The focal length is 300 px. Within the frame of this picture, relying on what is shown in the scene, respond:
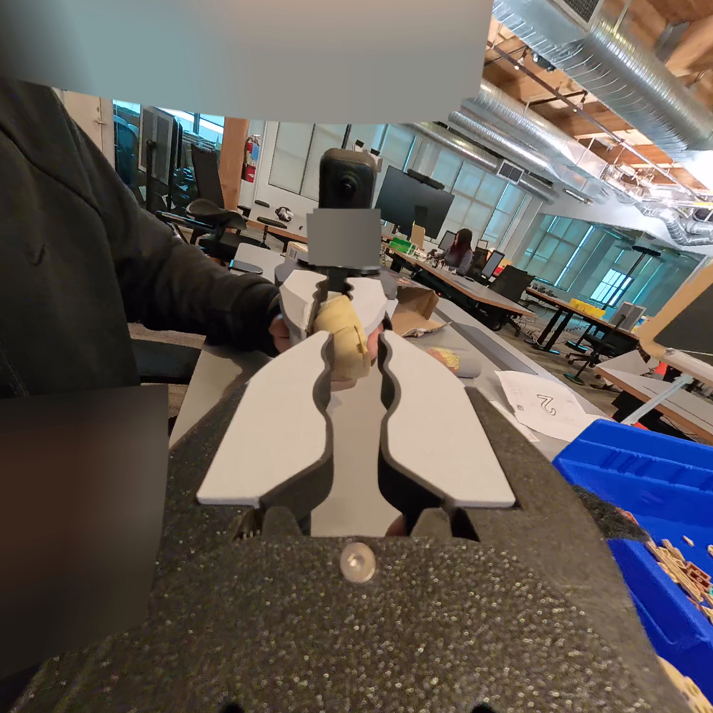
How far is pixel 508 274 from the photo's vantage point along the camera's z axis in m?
3.359

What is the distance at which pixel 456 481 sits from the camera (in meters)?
0.067

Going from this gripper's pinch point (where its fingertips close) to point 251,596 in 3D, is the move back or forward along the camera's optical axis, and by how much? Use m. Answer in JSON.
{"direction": "back", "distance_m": 0.099}

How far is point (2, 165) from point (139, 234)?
0.518 ft

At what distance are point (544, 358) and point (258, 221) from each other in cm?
434.4

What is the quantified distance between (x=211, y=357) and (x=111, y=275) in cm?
12.3

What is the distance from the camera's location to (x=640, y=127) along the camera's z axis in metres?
3.097

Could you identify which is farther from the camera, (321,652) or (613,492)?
(613,492)

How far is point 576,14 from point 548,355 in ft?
12.632

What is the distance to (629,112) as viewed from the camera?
291.2 cm

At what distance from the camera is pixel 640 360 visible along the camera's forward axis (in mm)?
3537

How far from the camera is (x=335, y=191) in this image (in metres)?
0.238

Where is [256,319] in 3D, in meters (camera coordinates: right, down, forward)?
(-0.114, -0.041, 0.339)

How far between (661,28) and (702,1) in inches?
14.22

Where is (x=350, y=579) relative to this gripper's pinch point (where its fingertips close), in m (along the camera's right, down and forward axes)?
(-0.001, 0.045, -0.096)

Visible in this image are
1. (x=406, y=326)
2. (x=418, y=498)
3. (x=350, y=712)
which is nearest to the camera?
(x=350, y=712)

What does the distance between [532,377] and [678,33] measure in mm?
4761

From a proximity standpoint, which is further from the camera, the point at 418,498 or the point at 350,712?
the point at 418,498

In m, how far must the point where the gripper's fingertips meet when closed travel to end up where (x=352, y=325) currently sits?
0.007

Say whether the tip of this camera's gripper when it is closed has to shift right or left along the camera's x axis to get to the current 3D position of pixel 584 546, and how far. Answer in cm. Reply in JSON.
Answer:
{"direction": "right", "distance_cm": 4.3}

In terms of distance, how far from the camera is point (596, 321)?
3905 mm

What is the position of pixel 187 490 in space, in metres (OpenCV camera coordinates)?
(-0.036, 0.029, 0.064)

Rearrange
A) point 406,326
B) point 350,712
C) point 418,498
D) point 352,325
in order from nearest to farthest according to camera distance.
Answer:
1. point 350,712
2. point 418,498
3. point 352,325
4. point 406,326

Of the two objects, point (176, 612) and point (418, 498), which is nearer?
point (176, 612)

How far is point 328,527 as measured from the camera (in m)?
0.216

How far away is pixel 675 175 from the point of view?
4659 mm

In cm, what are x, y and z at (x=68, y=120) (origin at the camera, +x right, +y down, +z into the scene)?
(-22.1, -18.1, 22.9)
